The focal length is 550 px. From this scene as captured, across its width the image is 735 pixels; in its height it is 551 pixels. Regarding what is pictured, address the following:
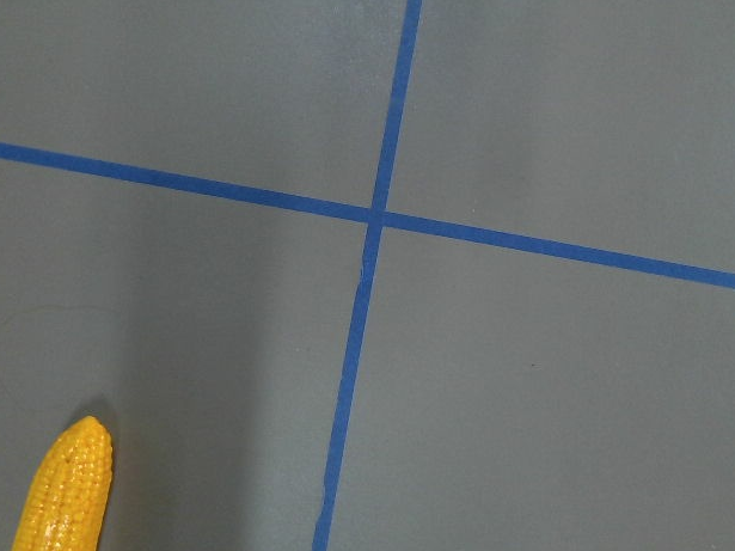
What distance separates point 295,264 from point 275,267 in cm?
1.4

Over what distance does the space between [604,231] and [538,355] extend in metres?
0.10

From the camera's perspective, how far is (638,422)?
384mm

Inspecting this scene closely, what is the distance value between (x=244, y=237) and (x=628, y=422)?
293 millimetres

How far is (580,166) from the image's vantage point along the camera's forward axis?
37.8cm

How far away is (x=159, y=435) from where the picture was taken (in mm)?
365

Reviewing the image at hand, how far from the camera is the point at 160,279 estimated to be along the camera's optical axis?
0.36 meters

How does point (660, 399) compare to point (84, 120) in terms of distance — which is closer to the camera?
point (84, 120)

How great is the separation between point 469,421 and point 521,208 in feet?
0.49

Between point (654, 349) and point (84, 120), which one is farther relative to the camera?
point (654, 349)

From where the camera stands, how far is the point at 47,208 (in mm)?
358

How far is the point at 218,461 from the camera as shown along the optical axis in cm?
36.8

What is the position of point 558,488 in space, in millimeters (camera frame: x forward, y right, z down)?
(382, 132, 147)

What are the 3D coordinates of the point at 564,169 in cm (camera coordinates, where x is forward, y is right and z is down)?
(37.7, 13.5, -7.3)

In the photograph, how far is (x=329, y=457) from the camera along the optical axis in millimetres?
372

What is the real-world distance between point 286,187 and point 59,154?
148mm

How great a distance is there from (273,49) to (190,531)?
32.5 centimetres

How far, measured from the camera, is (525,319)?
0.38m

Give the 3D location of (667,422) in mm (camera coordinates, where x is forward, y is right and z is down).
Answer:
(386, 210, 103)

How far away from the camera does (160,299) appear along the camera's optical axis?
36.3cm
